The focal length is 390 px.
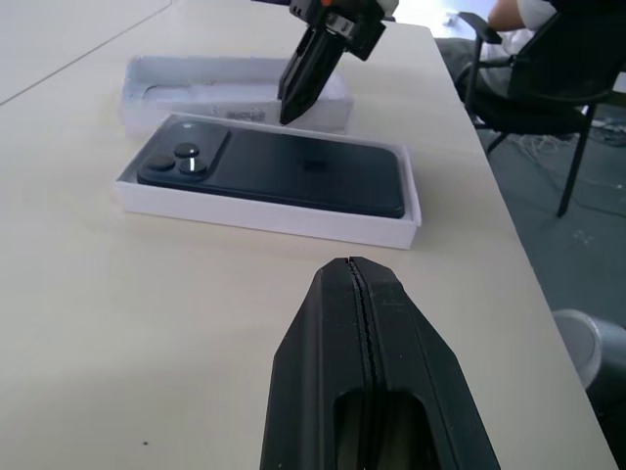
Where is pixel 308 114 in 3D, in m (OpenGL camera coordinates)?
(-0.004, 0.095, -0.298)

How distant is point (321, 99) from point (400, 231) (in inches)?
5.44

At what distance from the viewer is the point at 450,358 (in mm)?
64

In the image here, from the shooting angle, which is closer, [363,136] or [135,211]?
[135,211]

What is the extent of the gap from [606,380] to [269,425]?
34.0 cm

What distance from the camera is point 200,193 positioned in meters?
0.209

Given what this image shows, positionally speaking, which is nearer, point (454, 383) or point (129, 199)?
point (454, 383)

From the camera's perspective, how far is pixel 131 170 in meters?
0.214

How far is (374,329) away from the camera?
6.6 centimetres

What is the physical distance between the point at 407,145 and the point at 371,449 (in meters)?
0.276

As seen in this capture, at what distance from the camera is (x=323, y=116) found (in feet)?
0.992

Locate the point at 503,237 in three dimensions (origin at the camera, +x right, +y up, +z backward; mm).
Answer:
(118, -1, -239)

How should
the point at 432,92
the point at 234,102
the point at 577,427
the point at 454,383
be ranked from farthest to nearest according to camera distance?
1. the point at 432,92
2. the point at 234,102
3. the point at 577,427
4. the point at 454,383

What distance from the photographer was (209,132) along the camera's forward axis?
24.6cm

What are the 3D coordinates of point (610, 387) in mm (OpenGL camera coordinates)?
(227, -115, -291)

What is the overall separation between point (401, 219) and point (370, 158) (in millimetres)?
59

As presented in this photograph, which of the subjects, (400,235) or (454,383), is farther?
(400,235)

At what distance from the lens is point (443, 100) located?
38.8 centimetres

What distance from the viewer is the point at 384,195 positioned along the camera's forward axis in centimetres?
22.1

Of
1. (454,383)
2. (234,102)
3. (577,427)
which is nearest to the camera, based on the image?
(454,383)

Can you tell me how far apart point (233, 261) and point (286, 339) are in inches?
5.21

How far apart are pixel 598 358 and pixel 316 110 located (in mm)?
295

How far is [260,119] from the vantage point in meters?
0.294
